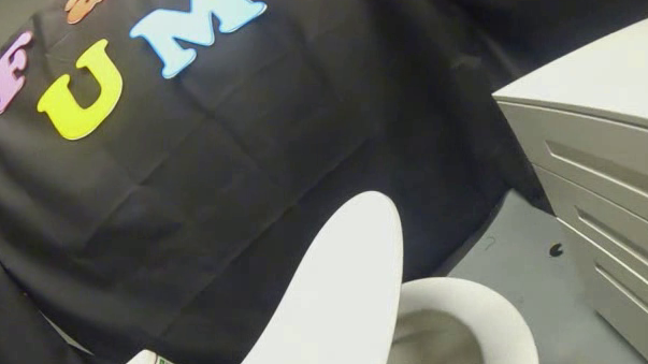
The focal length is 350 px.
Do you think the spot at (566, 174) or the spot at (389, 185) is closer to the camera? The spot at (566, 174).
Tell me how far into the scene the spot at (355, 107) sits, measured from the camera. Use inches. 39.5 inches.
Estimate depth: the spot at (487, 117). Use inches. 40.3 inches.
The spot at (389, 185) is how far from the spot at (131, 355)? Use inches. 42.5 inches.
